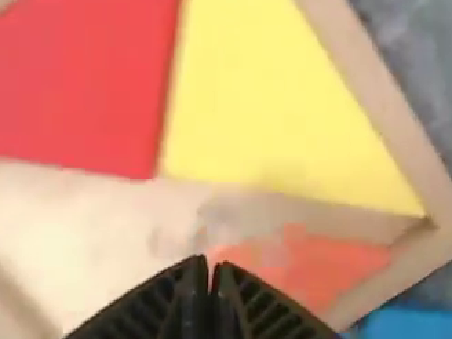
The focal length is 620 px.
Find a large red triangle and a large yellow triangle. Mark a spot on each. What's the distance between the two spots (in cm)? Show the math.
Large red triangle: at (57, 81), depth ~ 14.3 cm
Large yellow triangle: at (265, 116), depth ~ 15.1 cm
Gap across the image ~ 4.8 cm
Depth gap = 15.1 - 14.3 = 0.8 cm
Total distance = sqrt(gap across the image**2 + depth gap**2) = sqrt(4.8**2 + 0.8**2) = 4.9 cm
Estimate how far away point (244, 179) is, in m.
0.155
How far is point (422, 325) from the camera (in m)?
0.168
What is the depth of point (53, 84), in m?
0.143
